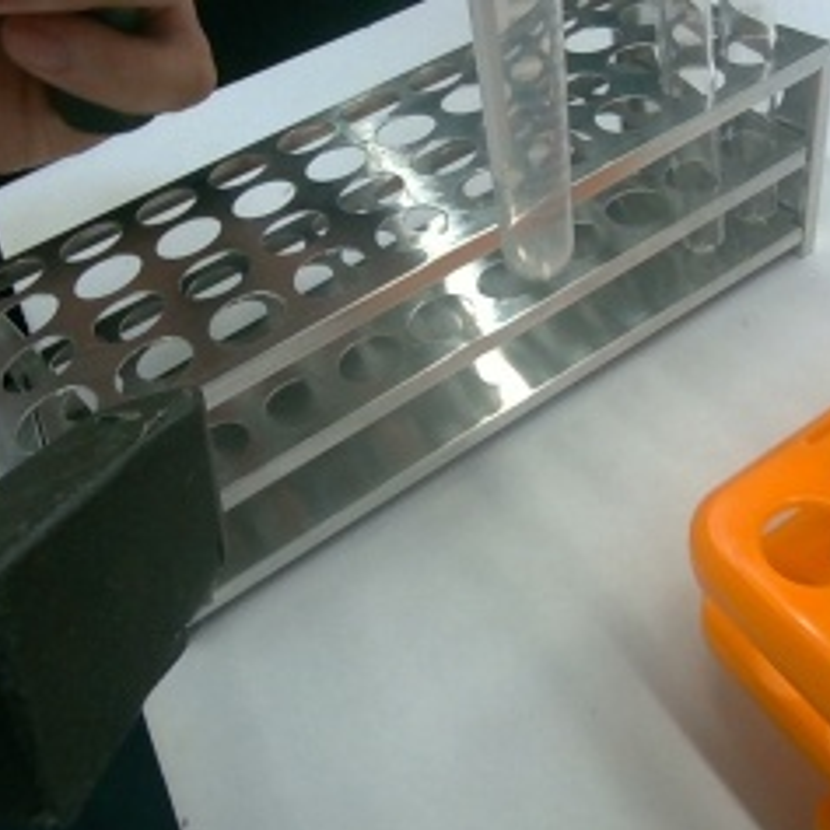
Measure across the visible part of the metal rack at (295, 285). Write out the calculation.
Physical size: about 11.4 cm
Edge pixels: (336, 108), (489, 431)
Size in the image = sqrt((489 - 336)^2 + (431 - 108)^2) = 357 px
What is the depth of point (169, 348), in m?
0.181
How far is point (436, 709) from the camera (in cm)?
18.5
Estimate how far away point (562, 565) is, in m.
0.204
